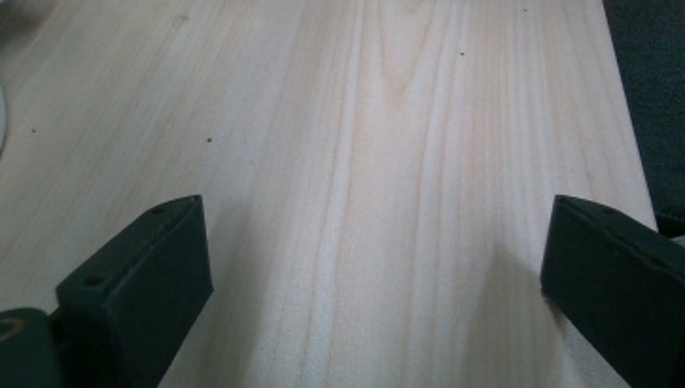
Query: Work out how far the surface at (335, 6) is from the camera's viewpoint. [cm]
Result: 15.0 centimeters
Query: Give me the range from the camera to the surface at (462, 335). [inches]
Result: 3.9 inches
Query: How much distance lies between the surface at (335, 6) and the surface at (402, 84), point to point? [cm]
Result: 4.3 centimeters
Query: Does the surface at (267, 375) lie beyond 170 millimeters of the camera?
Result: Nope
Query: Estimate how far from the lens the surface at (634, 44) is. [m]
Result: 0.248 meters
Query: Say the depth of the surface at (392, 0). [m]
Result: 0.152 meters
